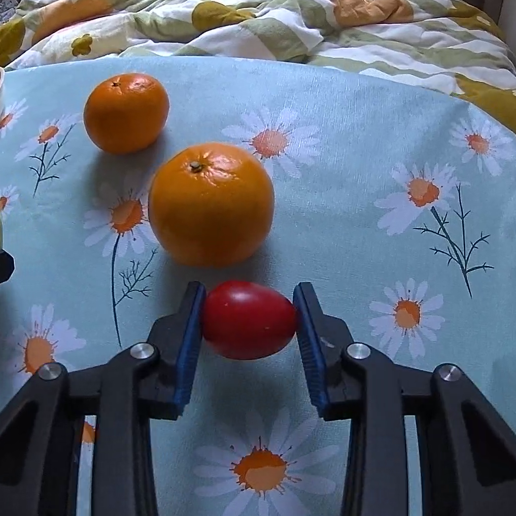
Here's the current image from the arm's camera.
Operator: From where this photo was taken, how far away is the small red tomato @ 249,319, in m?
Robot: ~0.102 metres
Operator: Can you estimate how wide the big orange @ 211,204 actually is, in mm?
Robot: ~55 millimetres
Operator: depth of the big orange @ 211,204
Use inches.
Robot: ~4.7 inches
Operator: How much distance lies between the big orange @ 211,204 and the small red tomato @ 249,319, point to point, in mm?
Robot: ~46 millimetres
